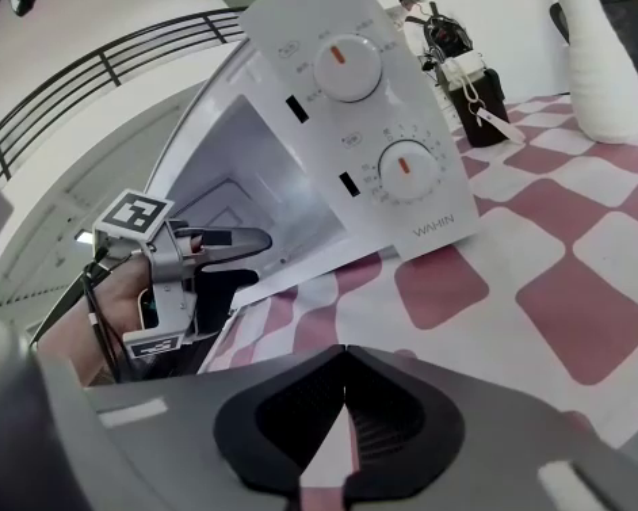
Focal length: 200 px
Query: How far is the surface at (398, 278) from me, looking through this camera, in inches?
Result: 8 in
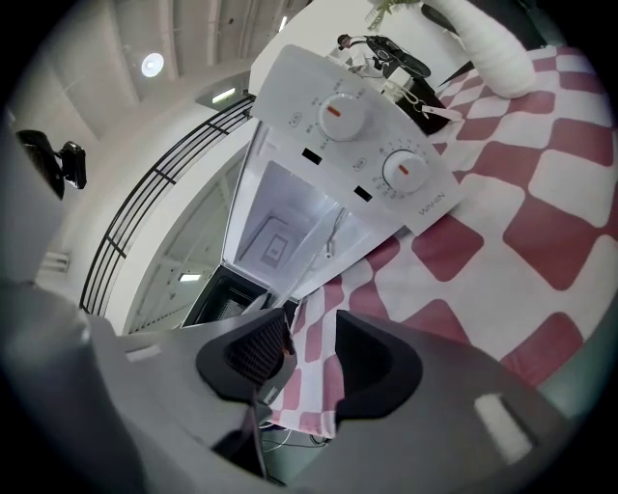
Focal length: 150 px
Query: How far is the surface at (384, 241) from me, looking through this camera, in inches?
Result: 9 in
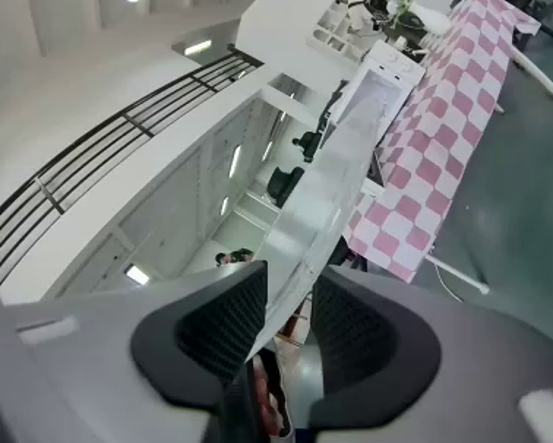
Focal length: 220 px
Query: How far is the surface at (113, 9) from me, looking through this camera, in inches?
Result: 68 in
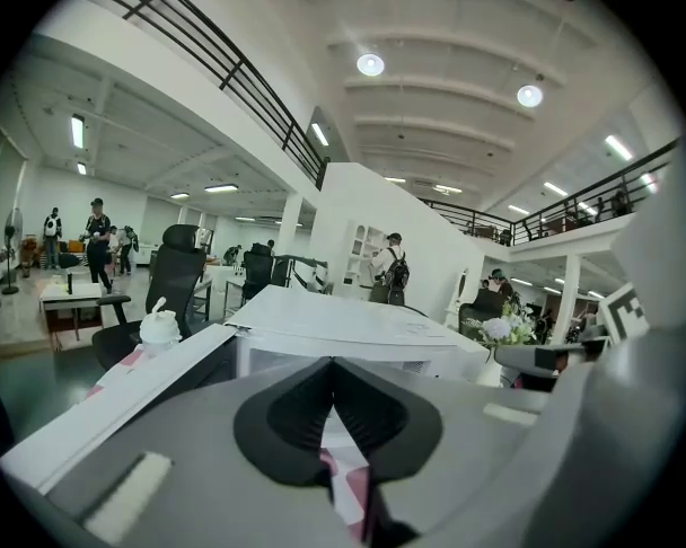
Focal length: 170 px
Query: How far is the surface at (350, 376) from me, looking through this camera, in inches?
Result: 3 in
